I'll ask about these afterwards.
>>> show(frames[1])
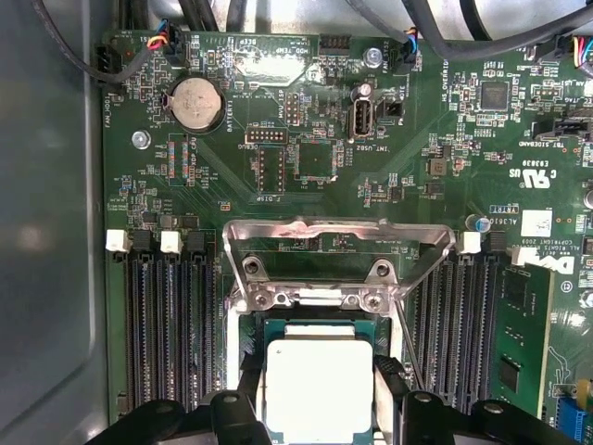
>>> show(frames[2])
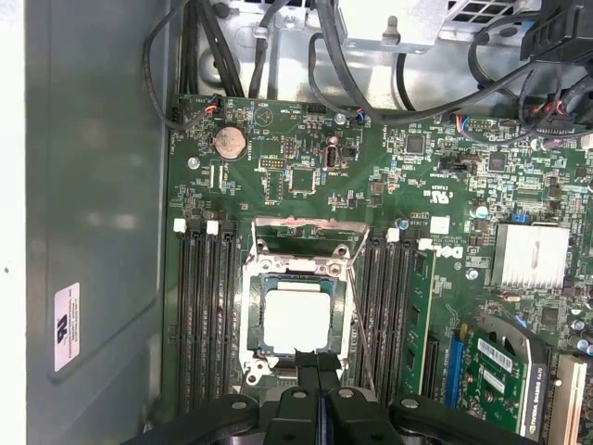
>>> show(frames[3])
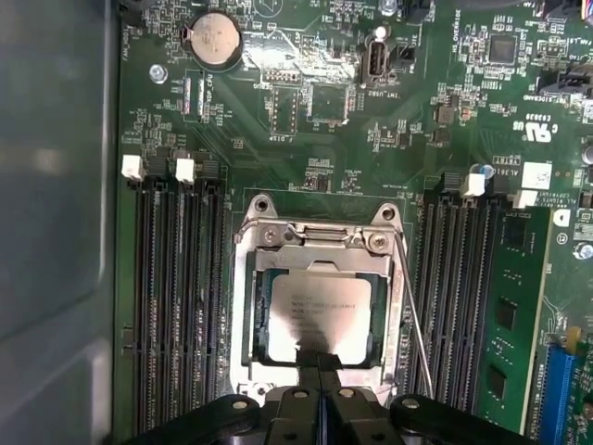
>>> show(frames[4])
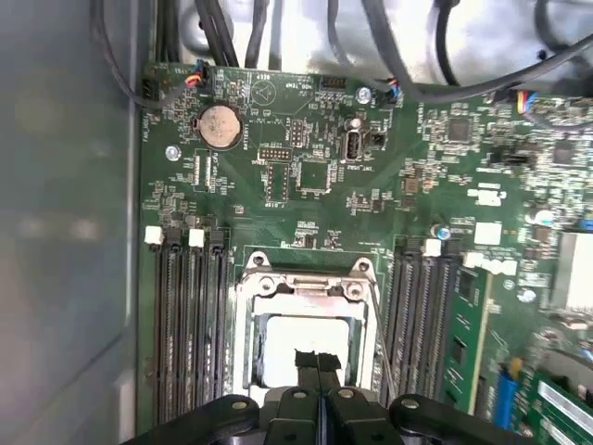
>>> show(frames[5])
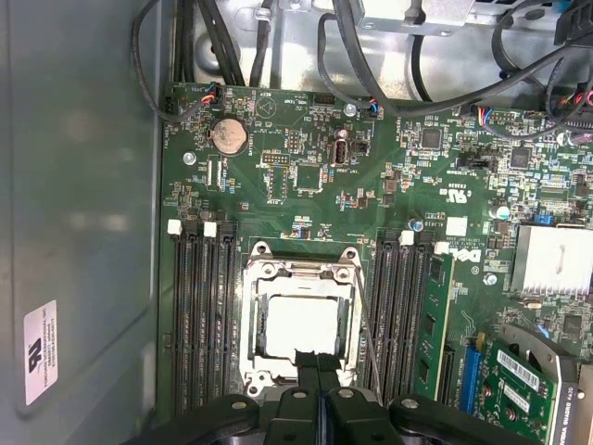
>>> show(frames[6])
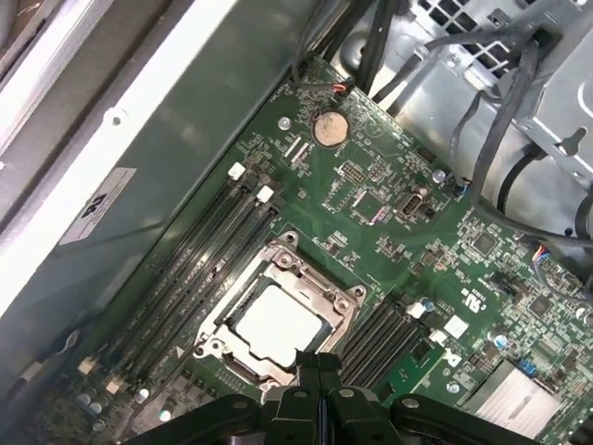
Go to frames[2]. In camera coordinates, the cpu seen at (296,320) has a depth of 247 millimetres.
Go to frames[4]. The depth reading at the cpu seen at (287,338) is 193 millimetres.
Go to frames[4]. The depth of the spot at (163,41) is 193 millimetres.
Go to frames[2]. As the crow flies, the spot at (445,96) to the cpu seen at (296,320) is 187 millimetres.
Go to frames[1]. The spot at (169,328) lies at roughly 157 millimetres from the camera.
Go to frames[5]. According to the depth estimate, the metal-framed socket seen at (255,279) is 231 millimetres from the camera.
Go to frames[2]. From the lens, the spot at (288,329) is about 248 millimetres away.
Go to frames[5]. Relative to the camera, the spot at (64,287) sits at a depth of 132 millimetres.
